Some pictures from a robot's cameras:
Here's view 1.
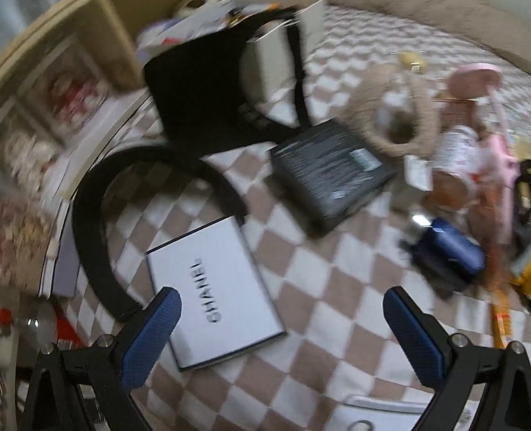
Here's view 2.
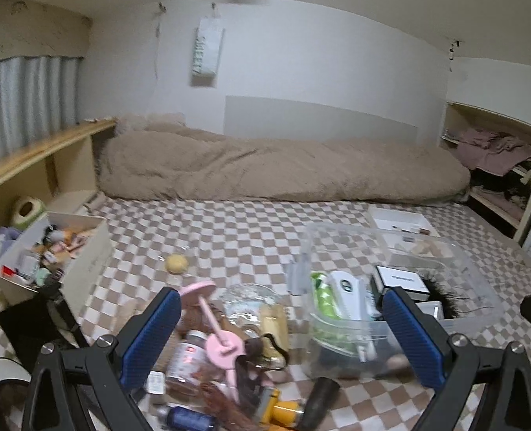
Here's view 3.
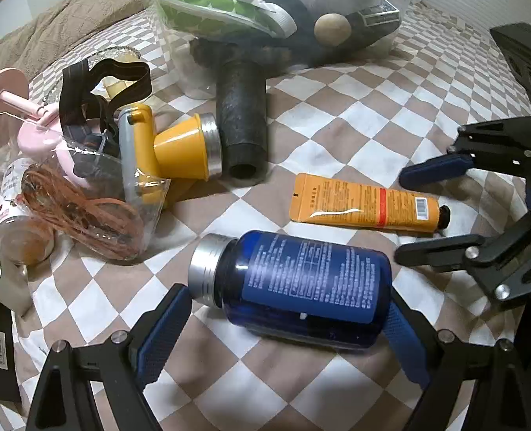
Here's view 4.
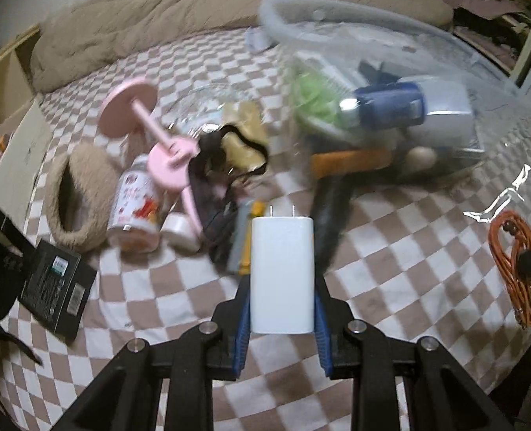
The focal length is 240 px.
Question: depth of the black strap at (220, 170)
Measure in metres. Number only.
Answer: 0.258

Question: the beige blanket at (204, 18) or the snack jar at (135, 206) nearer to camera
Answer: snack jar

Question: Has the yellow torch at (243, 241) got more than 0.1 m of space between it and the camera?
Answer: Yes.

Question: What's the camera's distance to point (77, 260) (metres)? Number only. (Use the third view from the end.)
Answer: 0.405

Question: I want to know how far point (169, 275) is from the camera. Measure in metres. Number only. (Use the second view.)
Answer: 0.574

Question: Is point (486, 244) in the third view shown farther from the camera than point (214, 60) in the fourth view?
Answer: No.

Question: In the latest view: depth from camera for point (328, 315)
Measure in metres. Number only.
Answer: 0.085

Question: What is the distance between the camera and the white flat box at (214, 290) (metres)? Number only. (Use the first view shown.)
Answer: 0.215

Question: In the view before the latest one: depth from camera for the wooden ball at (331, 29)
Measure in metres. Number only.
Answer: 0.206

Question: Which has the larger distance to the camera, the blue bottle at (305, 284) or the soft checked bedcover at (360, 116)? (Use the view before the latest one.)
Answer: soft checked bedcover

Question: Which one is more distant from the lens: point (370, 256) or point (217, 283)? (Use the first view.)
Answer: point (370, 256)

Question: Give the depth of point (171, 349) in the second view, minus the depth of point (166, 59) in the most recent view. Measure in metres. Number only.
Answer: -0.191

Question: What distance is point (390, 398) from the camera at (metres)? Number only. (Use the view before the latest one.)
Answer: 0.093

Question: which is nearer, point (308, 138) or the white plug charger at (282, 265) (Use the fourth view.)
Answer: white plug charger at (282, 265)

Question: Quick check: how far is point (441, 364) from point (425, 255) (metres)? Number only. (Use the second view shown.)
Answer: 0.511

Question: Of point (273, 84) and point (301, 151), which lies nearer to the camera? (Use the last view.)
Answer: point (301, 151)

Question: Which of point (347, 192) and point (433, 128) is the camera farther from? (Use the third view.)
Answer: point (433, 128)

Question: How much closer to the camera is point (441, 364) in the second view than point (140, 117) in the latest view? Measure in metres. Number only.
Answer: 0.186

